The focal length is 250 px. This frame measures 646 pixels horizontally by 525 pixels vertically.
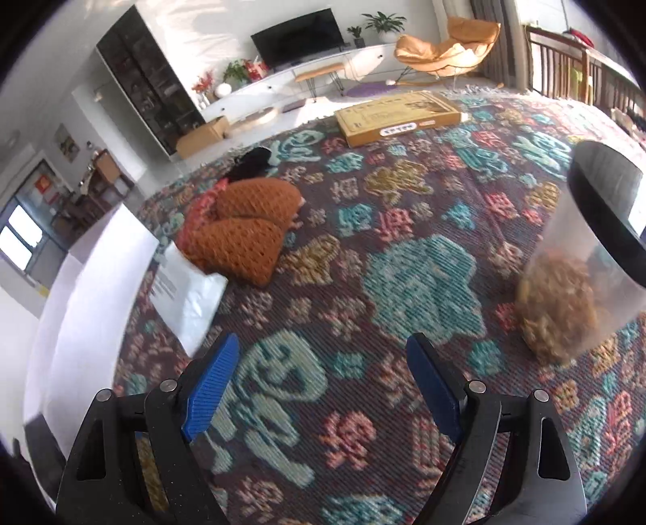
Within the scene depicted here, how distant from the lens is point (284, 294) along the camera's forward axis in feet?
0.733

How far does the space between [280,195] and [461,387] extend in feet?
0.739

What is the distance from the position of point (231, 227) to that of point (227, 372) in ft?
0.481

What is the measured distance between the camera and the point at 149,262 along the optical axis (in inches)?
13.71

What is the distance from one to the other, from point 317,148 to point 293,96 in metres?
2.475

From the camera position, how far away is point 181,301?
0.215 metres

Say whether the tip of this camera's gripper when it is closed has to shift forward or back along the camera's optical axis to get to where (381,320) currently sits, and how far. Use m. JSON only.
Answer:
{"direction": "forward", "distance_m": 0.050}

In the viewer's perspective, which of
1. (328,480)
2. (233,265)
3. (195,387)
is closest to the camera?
(195,387)

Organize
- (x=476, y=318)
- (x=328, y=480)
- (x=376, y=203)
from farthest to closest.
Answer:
(x=376, y=203), (x=476, y=318), (x=328, y=480)

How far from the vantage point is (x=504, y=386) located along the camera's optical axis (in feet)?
0.388

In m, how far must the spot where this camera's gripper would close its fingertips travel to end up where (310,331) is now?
0.068

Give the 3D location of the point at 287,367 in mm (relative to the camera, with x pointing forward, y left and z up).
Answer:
(183, 25, -78)

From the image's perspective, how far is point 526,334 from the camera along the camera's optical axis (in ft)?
0.402

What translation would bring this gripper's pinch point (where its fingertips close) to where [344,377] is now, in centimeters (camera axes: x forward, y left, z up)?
(3.6, -1.6, -4.2)

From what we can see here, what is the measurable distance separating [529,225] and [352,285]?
0.181 meters

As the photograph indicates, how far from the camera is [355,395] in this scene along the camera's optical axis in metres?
0.155

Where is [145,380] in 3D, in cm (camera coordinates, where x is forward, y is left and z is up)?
(21.9, 20.5, -13.2)

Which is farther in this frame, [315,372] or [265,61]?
[265,61]

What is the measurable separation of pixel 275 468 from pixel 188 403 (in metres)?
0.127

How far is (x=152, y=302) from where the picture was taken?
0.251 meters

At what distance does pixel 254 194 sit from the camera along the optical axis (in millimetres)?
237

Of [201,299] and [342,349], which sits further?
[201,299]

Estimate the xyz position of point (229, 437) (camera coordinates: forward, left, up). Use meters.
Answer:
(0.159, 0.074, -0.138)

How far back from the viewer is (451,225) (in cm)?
20.1

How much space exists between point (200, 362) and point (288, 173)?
1.028 feet

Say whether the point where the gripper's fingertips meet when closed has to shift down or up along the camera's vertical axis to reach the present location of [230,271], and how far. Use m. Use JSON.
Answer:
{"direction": "up", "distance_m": 0.033}

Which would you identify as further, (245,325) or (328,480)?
(245,325)
